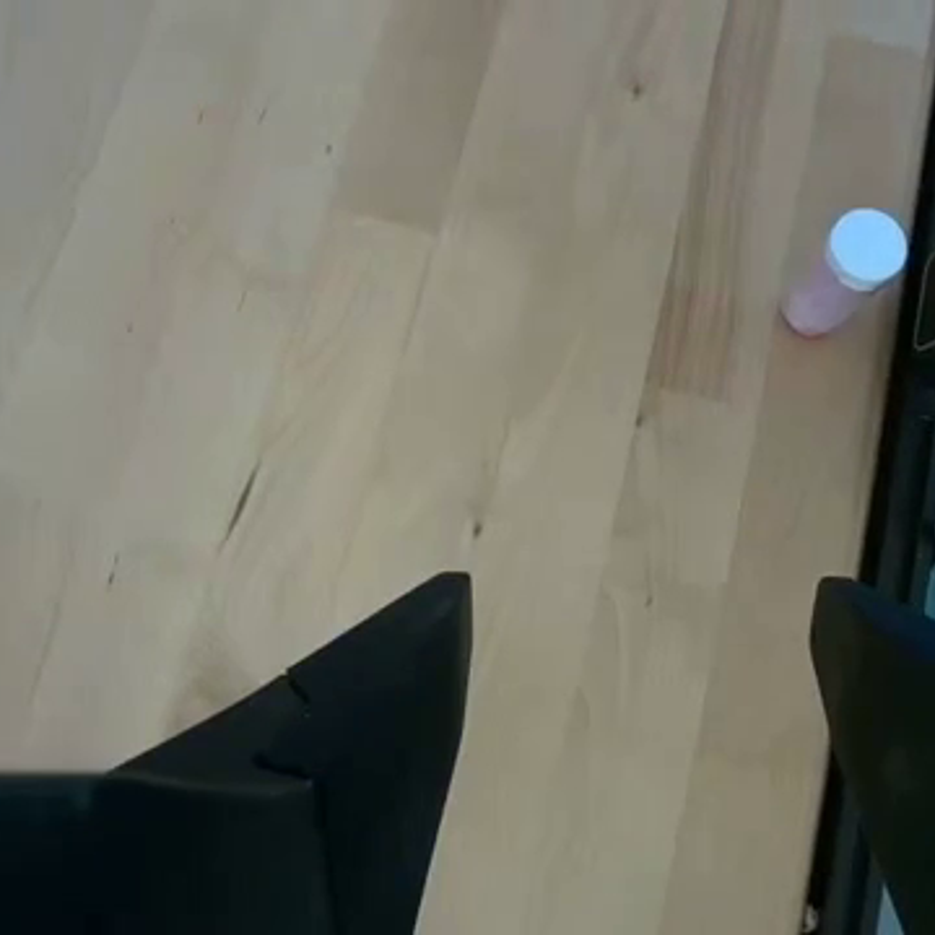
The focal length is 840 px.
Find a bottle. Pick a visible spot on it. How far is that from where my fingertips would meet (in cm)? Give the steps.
Where the fingertips would meet: pixel (647, 622), depth ~ 11.0 cm
Bottle: pixel (863, 258), depth ~ 28.2 cm
Forward = object depth - fingertip depth = 28.2 - 11.0 = 17.2 cm
Right of the fingertips ~ 8.9 cm
Down from the fingertips ~ -9.2 cm
Total distance = sqrt(forward**2 + right**2 + down**2) = sqrt(17.2**2 + 8.9**2 + (-9.2)**2) = 21.4 cm
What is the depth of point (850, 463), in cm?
33.3
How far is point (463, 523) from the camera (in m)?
0.317
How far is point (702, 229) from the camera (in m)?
0.347
